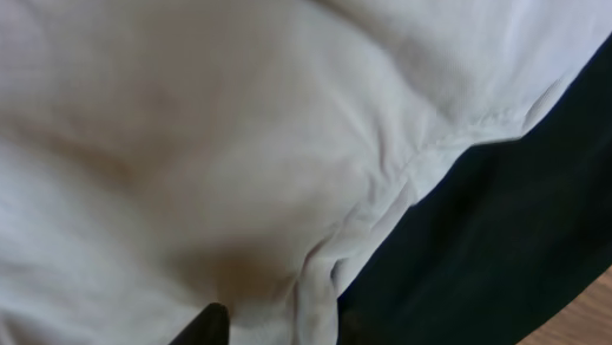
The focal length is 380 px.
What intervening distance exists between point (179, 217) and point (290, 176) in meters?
0.034

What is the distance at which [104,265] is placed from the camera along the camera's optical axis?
0.105 meters

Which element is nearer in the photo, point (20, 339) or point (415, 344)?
point (20, 339)

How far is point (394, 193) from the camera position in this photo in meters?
0.119

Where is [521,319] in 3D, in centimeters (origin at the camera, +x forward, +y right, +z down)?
(16.2, 9.0, 6.2)

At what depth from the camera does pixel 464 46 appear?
0.109 meters

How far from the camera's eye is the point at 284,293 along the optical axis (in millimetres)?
121

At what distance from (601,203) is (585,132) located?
0.032 metres

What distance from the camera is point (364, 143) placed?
112mm

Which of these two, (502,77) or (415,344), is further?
(415,344)

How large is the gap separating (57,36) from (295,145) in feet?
0.218

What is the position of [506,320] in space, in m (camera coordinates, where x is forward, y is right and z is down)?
(0.159, 0.083, 0.061)

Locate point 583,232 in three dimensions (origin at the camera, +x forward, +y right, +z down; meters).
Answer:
(0.153, 0.108, 0.023)

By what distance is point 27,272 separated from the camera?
0.102 m

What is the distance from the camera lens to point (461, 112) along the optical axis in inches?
4.50

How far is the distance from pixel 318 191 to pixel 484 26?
0.064 metres

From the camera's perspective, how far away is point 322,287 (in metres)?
0.122

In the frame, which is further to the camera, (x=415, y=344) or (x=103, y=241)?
(x=415, y=344)

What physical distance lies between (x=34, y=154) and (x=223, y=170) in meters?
0.048

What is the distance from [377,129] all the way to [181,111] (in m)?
0.055

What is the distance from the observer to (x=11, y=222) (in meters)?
0.097
